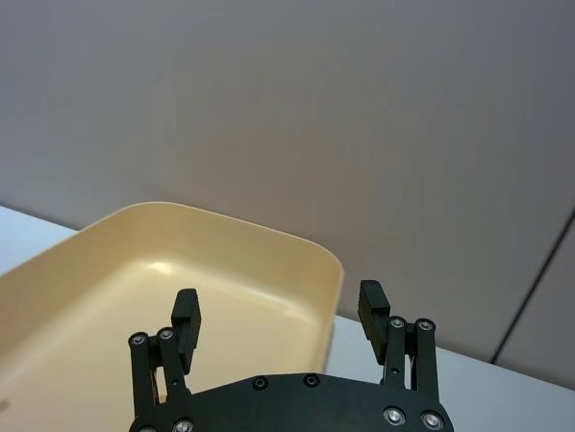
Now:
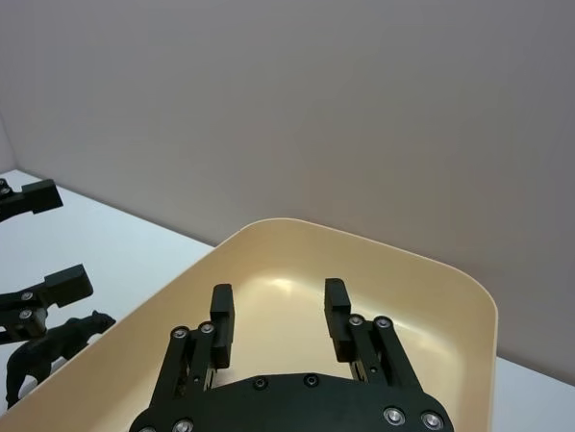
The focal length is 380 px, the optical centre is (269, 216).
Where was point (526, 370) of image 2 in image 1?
hidden
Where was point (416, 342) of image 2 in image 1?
[282, 311]
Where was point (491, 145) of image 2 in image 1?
[336, 133]
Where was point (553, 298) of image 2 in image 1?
[387, 265]
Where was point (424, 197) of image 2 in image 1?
[287, 179]
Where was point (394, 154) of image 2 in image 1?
[261, 140]
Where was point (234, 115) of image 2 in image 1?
[113, 99]
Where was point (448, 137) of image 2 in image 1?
[303, 125]
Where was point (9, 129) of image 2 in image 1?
out of view
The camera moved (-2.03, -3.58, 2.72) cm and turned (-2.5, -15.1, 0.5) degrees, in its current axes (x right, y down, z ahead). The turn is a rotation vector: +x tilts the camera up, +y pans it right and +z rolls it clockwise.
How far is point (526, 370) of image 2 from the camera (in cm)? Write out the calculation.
In image 1: hidden, so can't triangulate
Depth by eye ≈ 33.7 cm
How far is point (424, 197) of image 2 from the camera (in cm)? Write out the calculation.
In image 1: (287, 179)
Lens distortion: small
With the camera's turn undone = (287, 179) rotated by (2.5, 15.1, -0.5) degrees = (391, 159)
Parallax in y = 159 - 197 = -38 px
Pixels from centre = 159 - 216 = -57 px
Depth = (focal length · move down - pixels from centre · move ahead) / parallax = (380 · (-3.58) - (-57) · 2.72) / (-38) = (-1360.4 - (-155.04)) / (-38) = -1205.36 / (-38) = 31.7 cm
